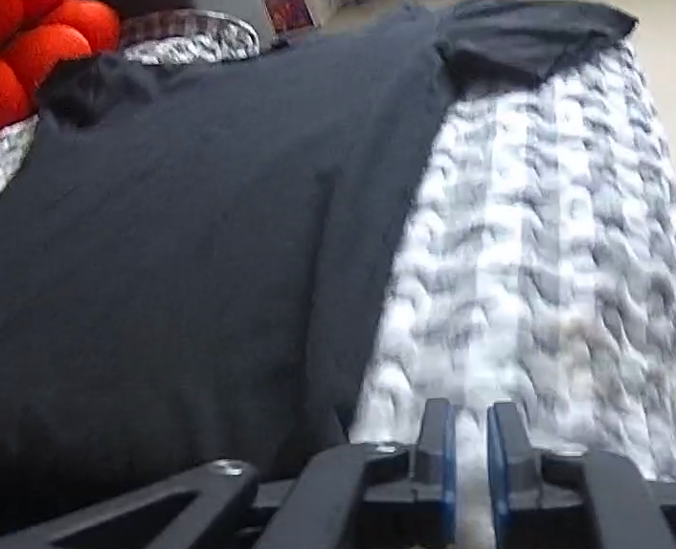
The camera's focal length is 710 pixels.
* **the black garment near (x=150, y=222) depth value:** 44.5 cm.
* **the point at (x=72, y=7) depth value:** 94.6 cm.
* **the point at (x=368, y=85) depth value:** 49.8 cm.
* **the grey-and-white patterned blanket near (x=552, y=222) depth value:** 30.8 cm.
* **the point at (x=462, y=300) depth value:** 28.4 cm.
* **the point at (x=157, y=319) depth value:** 35.2 cm.
